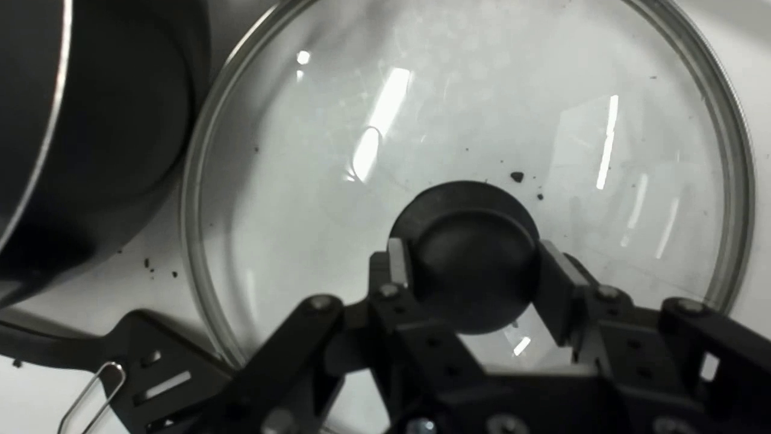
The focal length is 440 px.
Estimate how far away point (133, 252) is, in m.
0.24
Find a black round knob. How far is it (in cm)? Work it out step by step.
Pixel: (467, 229)
Endpoints: (443, 184), (503, 326)
Size in pixels = sqrt((503 - 443)^2 + (326 - 184)^2) = 154 px
Real size: about 5.7 cm
Distance from the camera = focal length * real size / size in pixels = 440 * 5.7 / 154 = 16.3 cm
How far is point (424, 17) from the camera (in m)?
0.21
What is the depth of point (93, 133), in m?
0.14
